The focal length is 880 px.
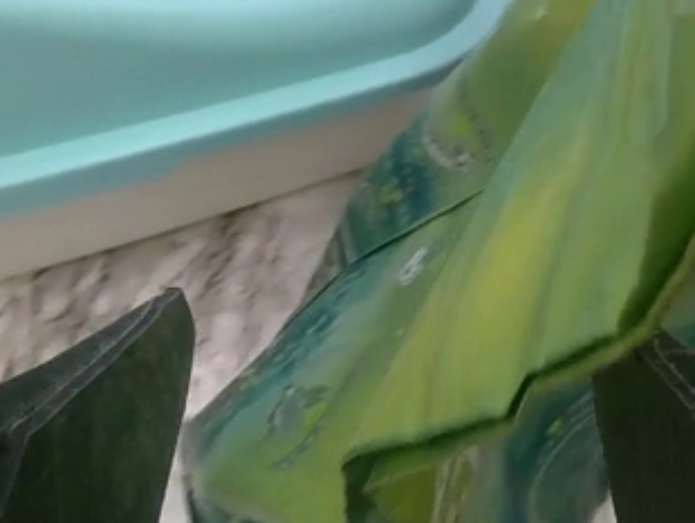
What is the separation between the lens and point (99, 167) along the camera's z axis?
0.308 m

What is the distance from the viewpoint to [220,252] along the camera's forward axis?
1.307 ft

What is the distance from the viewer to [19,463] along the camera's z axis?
0.091 meters

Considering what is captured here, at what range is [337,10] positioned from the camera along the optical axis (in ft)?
1.053

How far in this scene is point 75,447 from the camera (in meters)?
0.105

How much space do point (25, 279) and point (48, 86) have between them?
0.401 feet

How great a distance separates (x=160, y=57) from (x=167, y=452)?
0.190 m

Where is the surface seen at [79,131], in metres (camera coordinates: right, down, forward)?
(-0.091, -0.045, 0.307)

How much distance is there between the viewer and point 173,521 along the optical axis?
0.338m

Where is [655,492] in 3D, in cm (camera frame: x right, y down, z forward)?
(3.8, 2.9, 10.7)

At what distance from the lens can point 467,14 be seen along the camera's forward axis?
35.3 cm

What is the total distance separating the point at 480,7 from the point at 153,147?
0.479 ft

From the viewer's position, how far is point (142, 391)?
0.420ft

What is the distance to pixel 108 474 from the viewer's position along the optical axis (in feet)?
0.380

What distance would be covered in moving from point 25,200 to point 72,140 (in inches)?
1.02

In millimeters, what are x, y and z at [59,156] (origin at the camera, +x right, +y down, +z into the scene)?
(-97, -36, 305)
